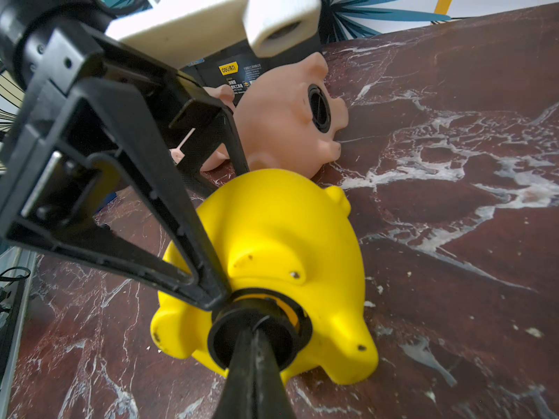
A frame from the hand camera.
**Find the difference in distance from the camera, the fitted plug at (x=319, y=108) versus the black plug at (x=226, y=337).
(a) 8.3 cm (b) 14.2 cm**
(b)

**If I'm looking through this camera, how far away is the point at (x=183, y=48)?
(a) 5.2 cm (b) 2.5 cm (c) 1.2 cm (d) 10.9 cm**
(d)

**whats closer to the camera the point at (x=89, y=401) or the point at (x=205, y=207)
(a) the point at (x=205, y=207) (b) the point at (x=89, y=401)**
(a)

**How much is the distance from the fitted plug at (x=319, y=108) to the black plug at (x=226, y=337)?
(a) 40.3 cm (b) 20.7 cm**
(b)

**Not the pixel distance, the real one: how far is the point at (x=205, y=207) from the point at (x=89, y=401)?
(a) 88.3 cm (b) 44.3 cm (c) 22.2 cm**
(c)

